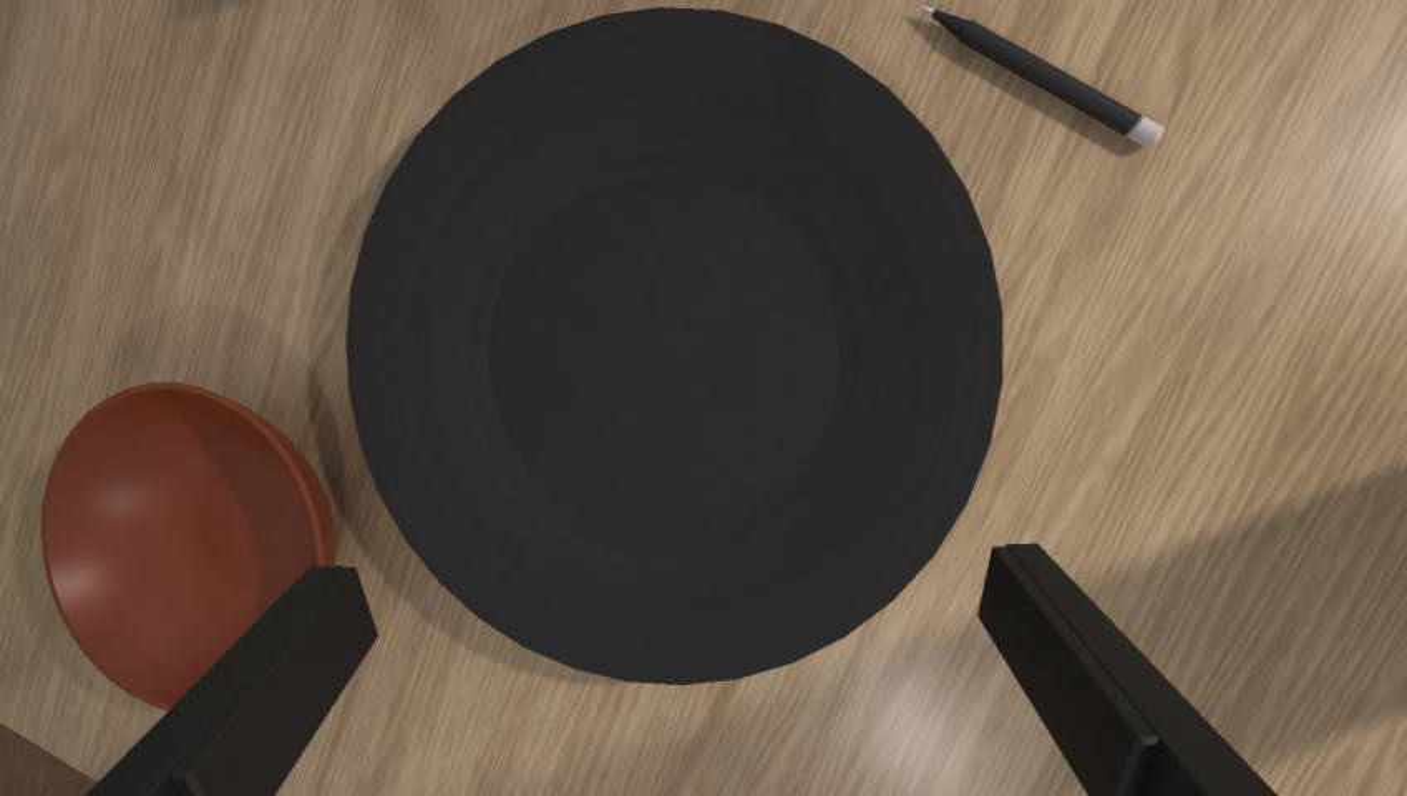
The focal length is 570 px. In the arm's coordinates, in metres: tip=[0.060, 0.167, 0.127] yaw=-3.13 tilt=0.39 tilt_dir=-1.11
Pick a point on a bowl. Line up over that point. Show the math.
Bowl: at (176, 533)
Going straight down, the gripper lands at: (750, 454)
Offset right in the picture ≈ -0.291 m
Offset up in the picture ≈ -0.040 m
Picture right, in the arm's axes = (cos(yaw), sin(yaw)) = (cos(-3.13), sin(-3.13)) = (-1.000, -0.012)
Picture up, in the arm's axes = (-sin(yaw), cos(yaw)) = (0.012, -1.000)
Move = offset right * picture right + offset up * picture up = -0.291 * (-1.000, -0.012) + (-0.040) * (0.012, -1.000) = (0.291, 0.043) m
Target = tip + move = (0.060, 0.167) + (0.291, 0.043) = (0.351, 0.210) m
Length of the move = sqrt(0.291^2 + 0.043^2) = 0.294 m
Lined up to begin with (within 0.02 m)? 0.294 >= 0.02, so no
